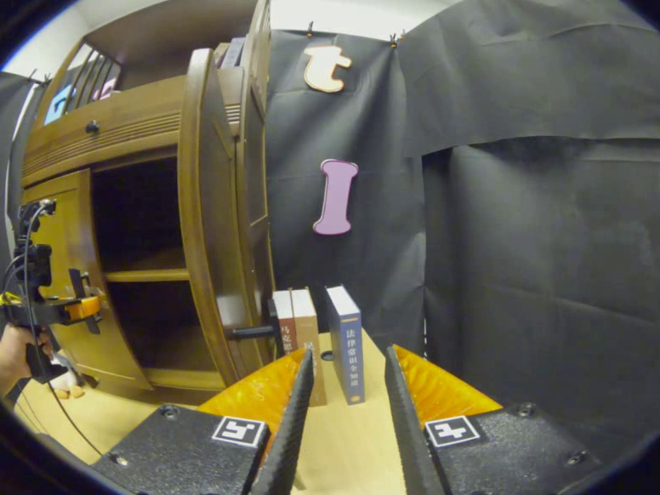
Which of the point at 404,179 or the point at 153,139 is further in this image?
the point at 404,179

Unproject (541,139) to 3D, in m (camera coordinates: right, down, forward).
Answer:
(0.450, -0.266, 0.407)

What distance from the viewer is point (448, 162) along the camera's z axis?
0.732 m

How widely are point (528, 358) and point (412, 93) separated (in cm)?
102.8

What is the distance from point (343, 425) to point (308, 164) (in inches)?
31.02

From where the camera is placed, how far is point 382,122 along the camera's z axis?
2.812 feet

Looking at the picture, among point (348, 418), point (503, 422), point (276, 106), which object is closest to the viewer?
point (503, 422)

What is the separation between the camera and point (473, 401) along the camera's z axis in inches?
3.01

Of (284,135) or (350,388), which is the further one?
(284,135)

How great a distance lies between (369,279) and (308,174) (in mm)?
447

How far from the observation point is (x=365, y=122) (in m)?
0.838

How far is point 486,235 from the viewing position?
2.011 feet

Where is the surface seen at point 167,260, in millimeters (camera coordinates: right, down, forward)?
(-313, 29, 454)

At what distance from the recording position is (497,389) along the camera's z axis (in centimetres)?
57.6

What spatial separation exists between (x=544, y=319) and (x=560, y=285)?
0.103m

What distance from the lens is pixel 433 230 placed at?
2.841ft

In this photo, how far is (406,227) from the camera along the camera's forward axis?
0.914m

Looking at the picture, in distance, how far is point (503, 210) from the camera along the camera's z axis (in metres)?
0.553

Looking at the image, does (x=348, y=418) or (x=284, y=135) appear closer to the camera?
(x=348, y=418)

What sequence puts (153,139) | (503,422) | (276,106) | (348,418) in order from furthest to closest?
1. (276,106)
2. (348,418)
3. (153,139)
4. (503,422)

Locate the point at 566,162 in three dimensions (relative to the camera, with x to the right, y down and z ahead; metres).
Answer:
(0.479, -0.197, 0.368)

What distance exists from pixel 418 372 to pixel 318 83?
0.960 m

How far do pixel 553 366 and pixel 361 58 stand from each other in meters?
1.295
